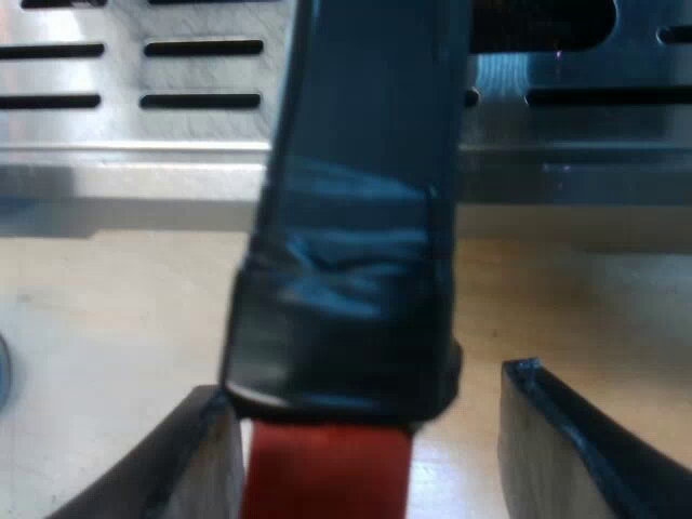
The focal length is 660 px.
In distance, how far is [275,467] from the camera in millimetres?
89

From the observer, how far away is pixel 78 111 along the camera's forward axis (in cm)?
19.8

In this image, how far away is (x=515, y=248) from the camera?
23.0 cm

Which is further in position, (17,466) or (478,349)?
(17,466)

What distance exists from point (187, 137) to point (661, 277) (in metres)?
0.159

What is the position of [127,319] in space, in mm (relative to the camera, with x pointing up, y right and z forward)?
(-18, -87, 252)

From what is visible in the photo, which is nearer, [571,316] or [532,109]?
[532,109]

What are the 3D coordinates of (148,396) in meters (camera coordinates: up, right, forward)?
(-0.047, -0.077, 0.248)

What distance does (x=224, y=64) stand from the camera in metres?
0.192

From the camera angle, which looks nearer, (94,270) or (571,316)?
(571,316)

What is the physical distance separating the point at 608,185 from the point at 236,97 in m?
0.106

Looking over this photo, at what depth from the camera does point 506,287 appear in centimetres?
23.0

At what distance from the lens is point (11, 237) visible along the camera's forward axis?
0.798 ft

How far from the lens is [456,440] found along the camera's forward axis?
0.229 metres

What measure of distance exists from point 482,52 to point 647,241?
7.9 centimetres

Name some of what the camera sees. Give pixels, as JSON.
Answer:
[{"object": "holder handle", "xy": [357, 216]}]

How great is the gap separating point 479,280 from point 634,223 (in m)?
0.058

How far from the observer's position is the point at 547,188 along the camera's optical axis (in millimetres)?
178
